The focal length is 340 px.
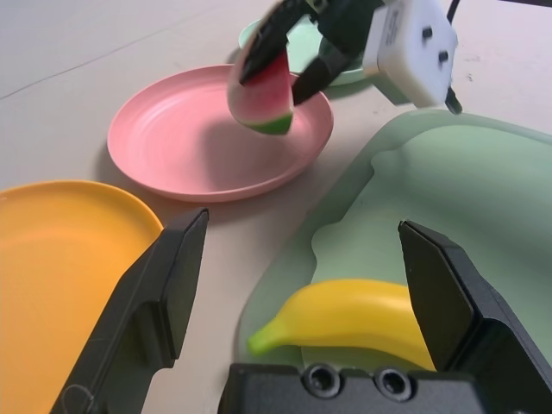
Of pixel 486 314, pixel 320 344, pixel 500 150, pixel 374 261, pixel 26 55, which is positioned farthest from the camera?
pixel 26 55

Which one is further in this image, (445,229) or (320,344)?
(445,229)

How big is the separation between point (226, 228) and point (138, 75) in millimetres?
290

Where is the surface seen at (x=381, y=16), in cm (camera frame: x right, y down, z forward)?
(5.6, -10.1, 17.8)

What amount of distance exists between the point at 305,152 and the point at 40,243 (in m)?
0.216

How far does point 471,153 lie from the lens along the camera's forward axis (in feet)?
0.954

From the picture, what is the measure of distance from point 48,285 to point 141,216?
0.241ft

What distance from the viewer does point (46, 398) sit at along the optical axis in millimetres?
175

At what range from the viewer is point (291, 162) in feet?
0.944

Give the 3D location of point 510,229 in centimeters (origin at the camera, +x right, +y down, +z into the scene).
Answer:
(16.1, 1.5, 23.1)

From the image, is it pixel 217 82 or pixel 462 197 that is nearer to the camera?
pixel 462 197

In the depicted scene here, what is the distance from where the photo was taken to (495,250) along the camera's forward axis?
22.1cm

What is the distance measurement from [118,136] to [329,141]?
188 millimetres

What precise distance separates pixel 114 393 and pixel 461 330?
3.15 inches

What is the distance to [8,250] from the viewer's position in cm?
24.1

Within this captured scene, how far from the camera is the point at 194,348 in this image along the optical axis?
190 mm

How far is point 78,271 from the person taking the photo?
0.229 meters

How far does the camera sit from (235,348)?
18.9 centimetres

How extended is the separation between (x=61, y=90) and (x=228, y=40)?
22.7 cm

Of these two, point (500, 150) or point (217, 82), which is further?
point (217, 82)

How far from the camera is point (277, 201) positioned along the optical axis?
0.264m

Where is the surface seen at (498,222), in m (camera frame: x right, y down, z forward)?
(0.156, 0.010, 0.237)

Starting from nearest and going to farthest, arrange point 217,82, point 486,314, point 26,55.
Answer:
point 486,314, point 217,82, point 26,55
